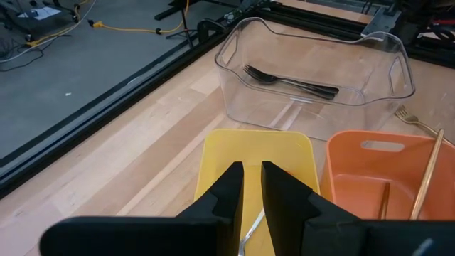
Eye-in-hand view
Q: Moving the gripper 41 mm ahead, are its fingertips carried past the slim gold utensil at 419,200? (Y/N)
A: N.
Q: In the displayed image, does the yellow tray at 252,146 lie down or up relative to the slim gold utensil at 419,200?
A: up
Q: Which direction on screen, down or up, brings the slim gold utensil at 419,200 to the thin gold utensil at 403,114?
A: up
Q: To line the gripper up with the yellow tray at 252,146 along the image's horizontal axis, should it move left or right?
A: right
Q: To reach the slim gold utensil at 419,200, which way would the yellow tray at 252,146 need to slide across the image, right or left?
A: right
